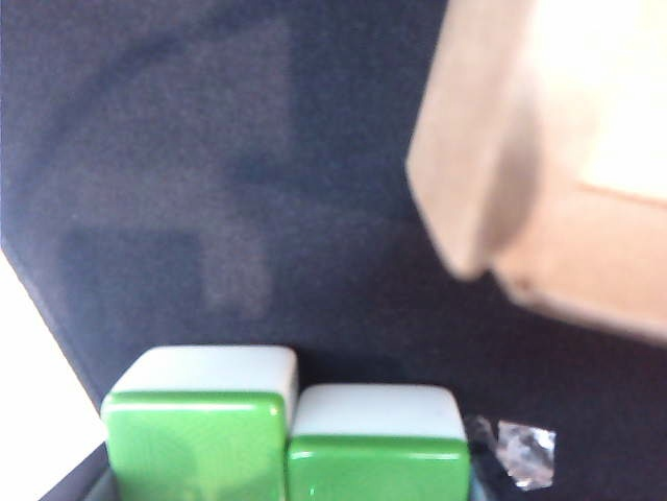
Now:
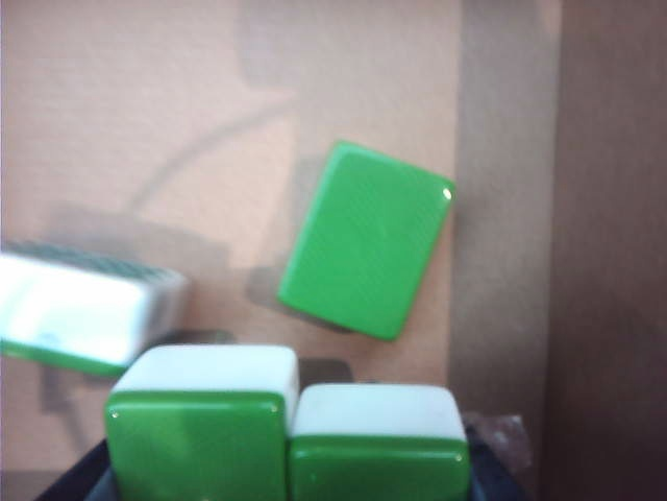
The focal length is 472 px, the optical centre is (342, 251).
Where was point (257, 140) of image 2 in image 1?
out of view
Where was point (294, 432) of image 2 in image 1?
moved
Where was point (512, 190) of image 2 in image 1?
out of view
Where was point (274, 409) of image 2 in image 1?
moved
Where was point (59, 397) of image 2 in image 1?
out of view
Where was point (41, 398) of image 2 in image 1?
out of view
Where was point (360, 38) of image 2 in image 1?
out of view
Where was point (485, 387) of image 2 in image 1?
out of view
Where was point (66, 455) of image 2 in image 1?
out of view
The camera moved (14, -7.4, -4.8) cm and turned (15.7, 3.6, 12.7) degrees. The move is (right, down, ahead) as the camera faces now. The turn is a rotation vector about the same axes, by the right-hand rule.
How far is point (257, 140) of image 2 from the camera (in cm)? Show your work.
Match in image 1: out of view, so can't triangulate
Estimated depth ≈ 13.6 cm
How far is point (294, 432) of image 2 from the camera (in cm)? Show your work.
Match in image 1: it moved, so can't triangulate
Estimated depth ≈ 8.5 cm
